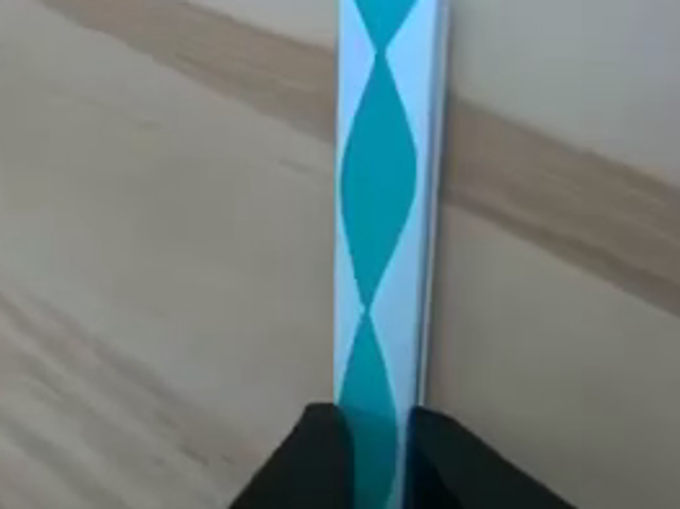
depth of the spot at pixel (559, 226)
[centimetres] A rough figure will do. 11cm or so.
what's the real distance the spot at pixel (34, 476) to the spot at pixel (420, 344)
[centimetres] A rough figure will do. That's roughly 6cm.
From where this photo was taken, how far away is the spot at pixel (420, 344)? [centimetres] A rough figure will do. Estimated at 11cm.
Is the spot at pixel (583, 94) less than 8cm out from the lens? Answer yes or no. No
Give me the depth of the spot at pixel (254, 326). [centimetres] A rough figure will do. Somewhere near 12cm.
